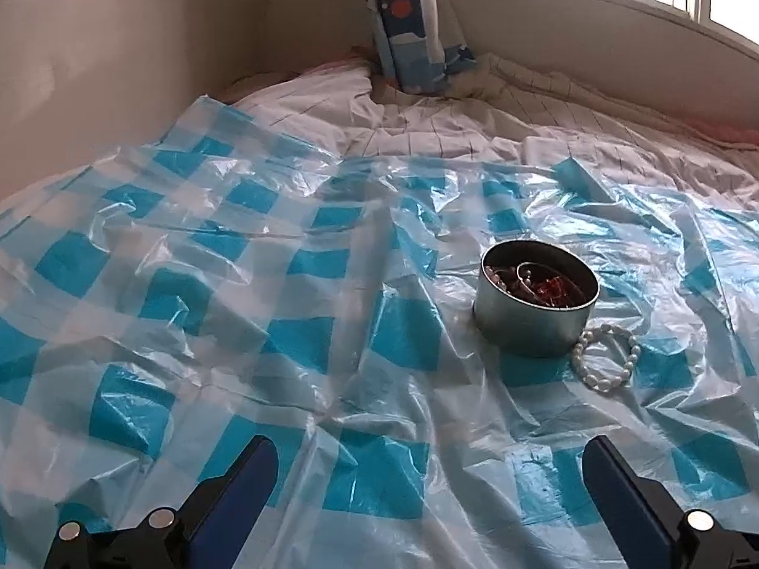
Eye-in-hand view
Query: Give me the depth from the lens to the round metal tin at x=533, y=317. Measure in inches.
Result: The round metal tin at x=533, y=317 sits about 10.3 in away.
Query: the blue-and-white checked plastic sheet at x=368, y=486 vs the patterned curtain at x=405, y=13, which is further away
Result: That's the patterned curtain.
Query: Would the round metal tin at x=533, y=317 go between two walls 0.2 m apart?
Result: Yes
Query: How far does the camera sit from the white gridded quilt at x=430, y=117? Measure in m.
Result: The camera is 0.737 m from the white gridded quilt at x=430, y=117.
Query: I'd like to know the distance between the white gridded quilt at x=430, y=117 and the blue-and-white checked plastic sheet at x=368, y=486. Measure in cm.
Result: Roughly 77.8 cm.
